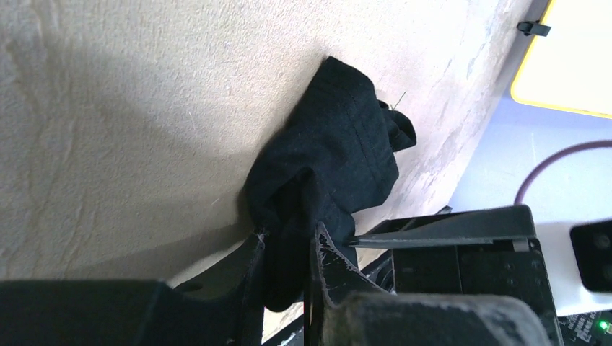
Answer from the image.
The distance from the camera to point (412, 103) is 24.6 centimeters.
Between point (465, 287) and point (213, 83), the object deeper in the scene is point (465, 287).
The depth of point (518, 145) is 62.7 centimeters.
Point (15, 253) has a depth from the camera of 7.7 centimeters.
The distance from the camera to point (224, 187) is 12.5 centimeters.
The distance between the lens and point (190, 28) is 8.6 centimeters.
The actual distance between point (465, 287) and point (213, 83) is close to 20.7 centimeters.
